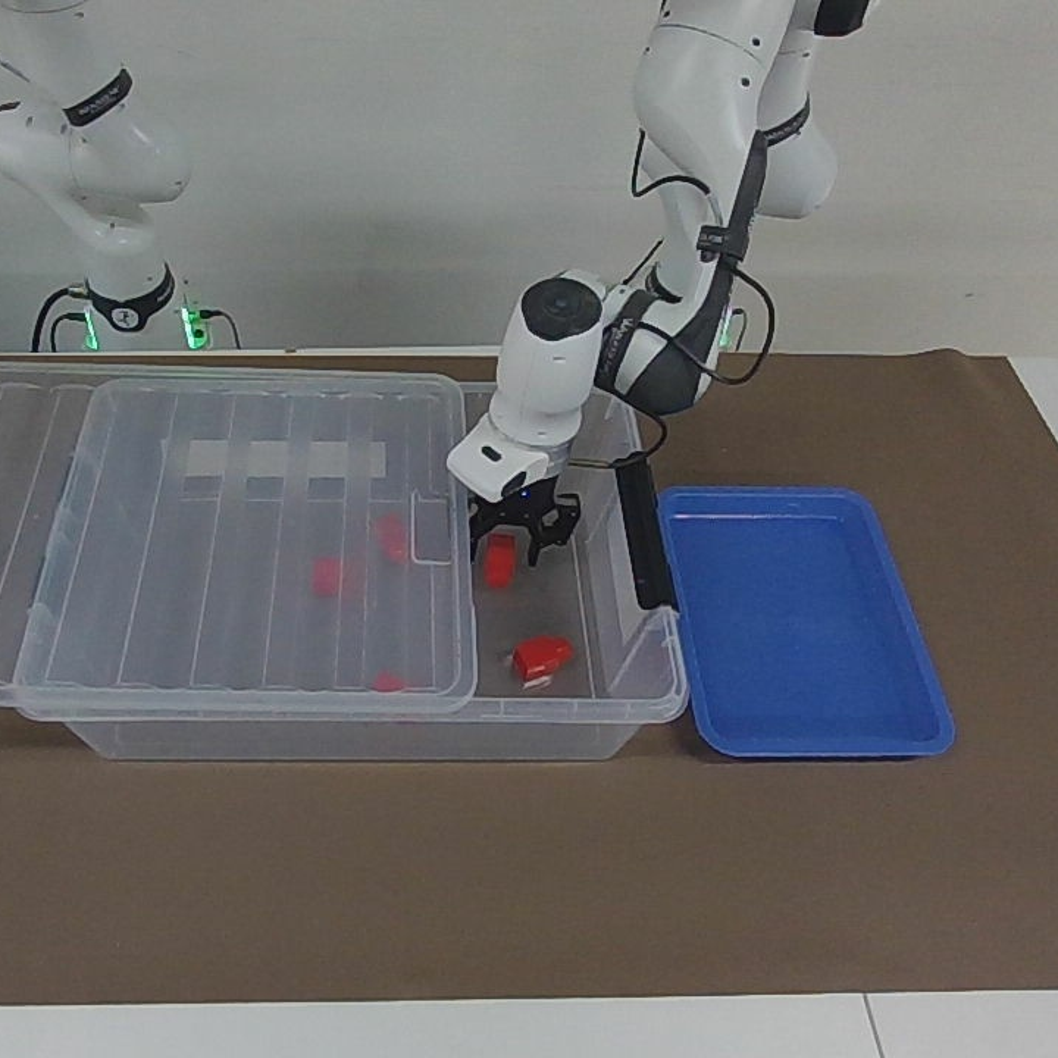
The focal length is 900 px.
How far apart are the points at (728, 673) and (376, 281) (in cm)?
124.4
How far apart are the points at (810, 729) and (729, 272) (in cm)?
47.3
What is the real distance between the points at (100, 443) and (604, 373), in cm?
50.6
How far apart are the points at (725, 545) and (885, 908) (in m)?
0.41
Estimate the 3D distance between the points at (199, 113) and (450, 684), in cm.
127.4
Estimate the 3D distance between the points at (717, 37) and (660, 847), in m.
0.72
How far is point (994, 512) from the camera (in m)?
1.11
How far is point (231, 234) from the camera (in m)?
1.81
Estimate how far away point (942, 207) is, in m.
1.82
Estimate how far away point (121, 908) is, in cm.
82.4
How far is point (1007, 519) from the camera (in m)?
1.11
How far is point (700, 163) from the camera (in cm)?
78.9
